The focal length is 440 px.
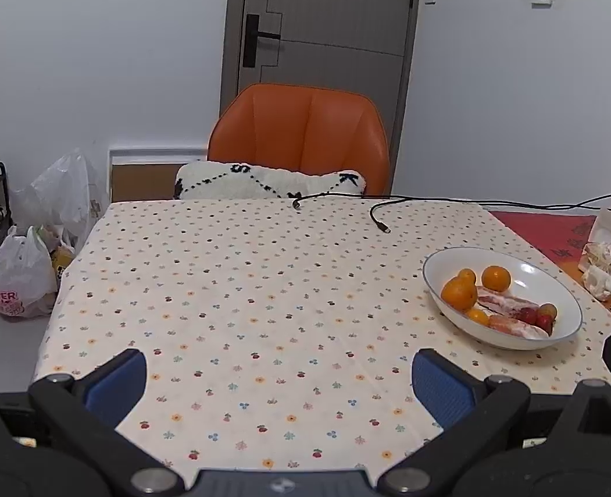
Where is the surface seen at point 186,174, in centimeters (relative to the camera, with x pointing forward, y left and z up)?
(106.5, 30.2, 18.8)

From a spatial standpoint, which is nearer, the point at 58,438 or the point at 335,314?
the point at 58,438

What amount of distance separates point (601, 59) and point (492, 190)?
2.129ft

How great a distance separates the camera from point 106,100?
5.410ft

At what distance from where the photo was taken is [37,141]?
63.83 inches

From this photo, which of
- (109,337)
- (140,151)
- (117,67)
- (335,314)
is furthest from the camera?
(140,151)

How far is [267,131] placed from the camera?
45.12 inches

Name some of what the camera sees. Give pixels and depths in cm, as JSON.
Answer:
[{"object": "table", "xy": [227, 304], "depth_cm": 45.2}]

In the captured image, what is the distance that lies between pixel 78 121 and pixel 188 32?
0.616 metres

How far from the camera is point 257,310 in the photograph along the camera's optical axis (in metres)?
0.450

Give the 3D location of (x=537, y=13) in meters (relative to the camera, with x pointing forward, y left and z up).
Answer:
(1.127, -0.778, 0.773)

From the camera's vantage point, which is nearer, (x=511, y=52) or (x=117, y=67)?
(x=511, y=52)

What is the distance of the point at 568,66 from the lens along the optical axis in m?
1.050

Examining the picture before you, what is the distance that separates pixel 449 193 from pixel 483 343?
4.569ft

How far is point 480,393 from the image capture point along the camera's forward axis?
0.317 ft

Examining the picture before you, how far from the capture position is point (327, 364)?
0.385 m

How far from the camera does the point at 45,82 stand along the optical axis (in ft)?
4.986

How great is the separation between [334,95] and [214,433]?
40.99 inches
